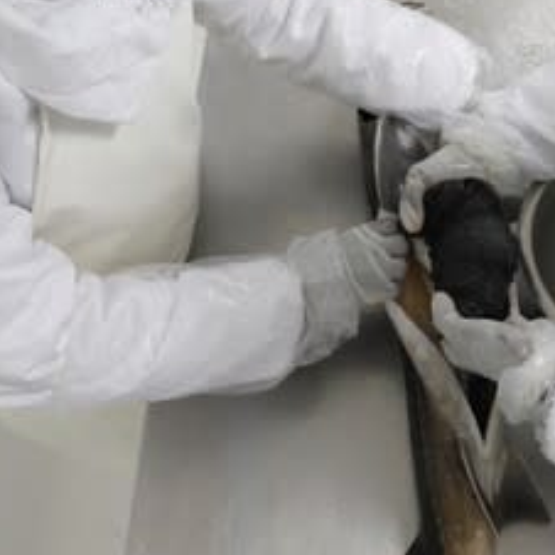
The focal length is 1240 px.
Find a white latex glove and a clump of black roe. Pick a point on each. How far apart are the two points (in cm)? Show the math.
White latex glove: pixel (512, 354), depth ~ 145.5 cm
Clump of black roe: pixel (472, 246), depth ~ 154.9 cm
Gap in the image plane ~ 13.2 cm
Depth gap = 154.9 - 145.5 = 9.4 cm
Distance = sqrt(gap in the image plane**2 + depth gap**2) = sqrt(13.2**2 + 9.4**2) = 16.2 cm
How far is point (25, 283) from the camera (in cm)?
133.2
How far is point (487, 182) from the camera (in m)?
1.640
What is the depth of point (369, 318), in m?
1.683
